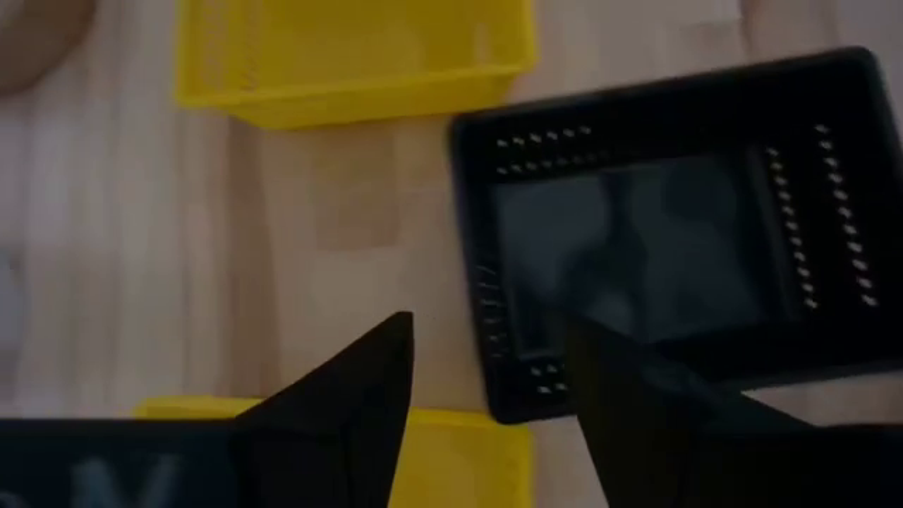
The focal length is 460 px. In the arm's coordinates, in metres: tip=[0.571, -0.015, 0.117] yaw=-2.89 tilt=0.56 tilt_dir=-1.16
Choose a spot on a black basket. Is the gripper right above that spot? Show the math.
Black basket: pixel (679, 254)
Going straight down, the gripper lands at: (500, 345)
Gap right in the image ≈ 0.089 m
Gap up in the image ≈ 0.044 m
Image right, in the arm's axes = (cos(yaw), sin(yaw)) = (cos(-2.89), sin(-2.89)) = (-0.969, -0.249)
Image up, in the arm's axes = (-sin(yaw), cos(yaw)) = (0.249, -0.969)
Move = gap right * image right + gap up * image up = 0.089 * (-0.969, -0.249) + 0.044 * (0.249, -0.969) = (-0.075, -0.065) m
Target = tip + move = (0.571, -0.015) + (-0.075, -0.065) = (0.496, -0.080) m
Length of the move = sqrt((-0.075)^2 + (-0.065)^2) = 0.099 m
Lined up (within 0.02 m)? 0.099 >= 0.02, so no
